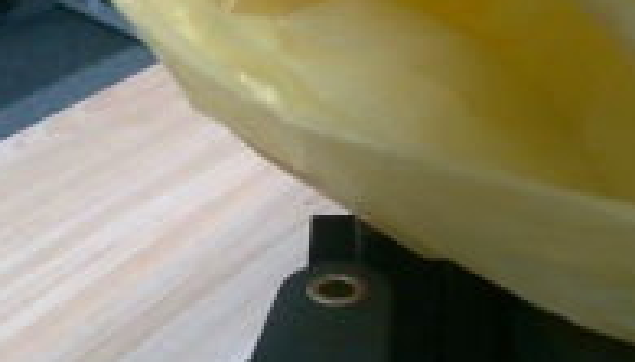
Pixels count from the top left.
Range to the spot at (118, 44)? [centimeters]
It's about 197 centimeters away.

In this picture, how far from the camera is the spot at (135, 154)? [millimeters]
Approximately 406 millimeters.

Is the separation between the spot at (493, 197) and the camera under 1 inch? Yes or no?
no

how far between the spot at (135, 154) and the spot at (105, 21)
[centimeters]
The distance is about 181 centimeters.

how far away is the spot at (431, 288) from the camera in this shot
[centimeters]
Approximately 9 centimeters.

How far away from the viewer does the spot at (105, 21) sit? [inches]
Estimated at 82 inches.

